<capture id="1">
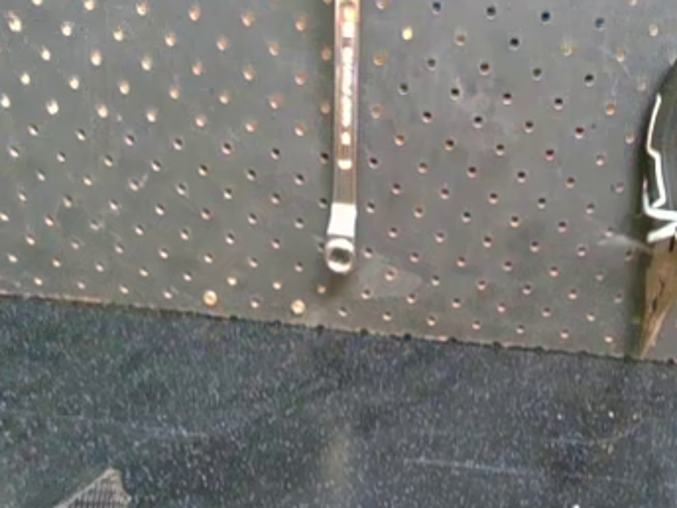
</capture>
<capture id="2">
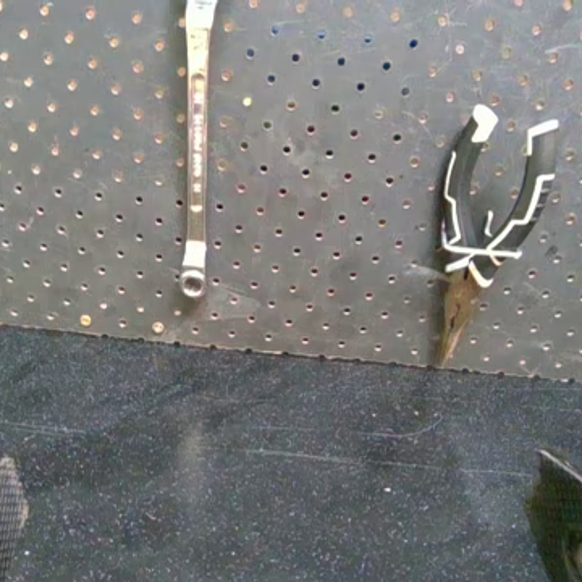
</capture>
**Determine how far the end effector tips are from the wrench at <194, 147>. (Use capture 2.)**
251 millimeters

